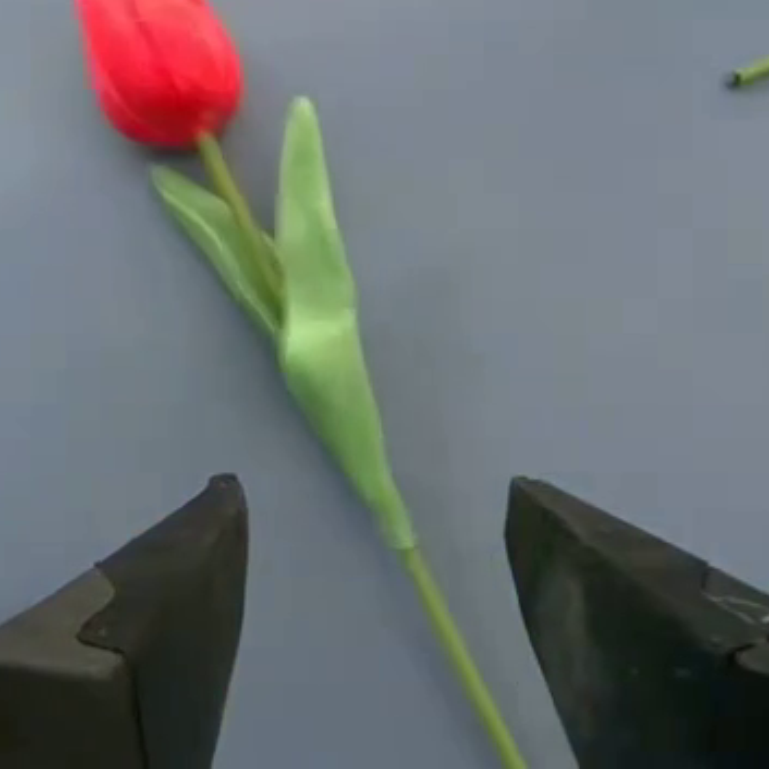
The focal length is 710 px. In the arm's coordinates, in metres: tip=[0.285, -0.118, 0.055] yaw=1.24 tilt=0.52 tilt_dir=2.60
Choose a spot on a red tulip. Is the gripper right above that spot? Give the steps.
Red tulip: pixel (157, 64)
Spot straight below the gripper: (327, 502)
Gap right in the image ≈ -0.040 m
Gap up in the image ≈ 0.096 m
Image right, in the arm's axes = (cos(yaw), sin(yaw)) = (cos(1.24), sin(1.24)) = (0.325, 0.946)
Image up, in the arm's axes = (-sin(yaw), cos(yaw)) = (-0.946, 0.325)
Move = gap right · image right + gap up · image up = -0.040 · (0.325, 0.946) + 0.096 · (-0.946, 0.325) = (-0.104, -0.007) m
New position = tip + move = (0.285, -0.118) + (-0.104, -0.007) = (0.181, -0.125) m
Distance to move = √((-0.104)² + (-0.007)²) = 0.104 m
Lined up (within 0.02 m)? 0.104 ≥ 0.02, so no
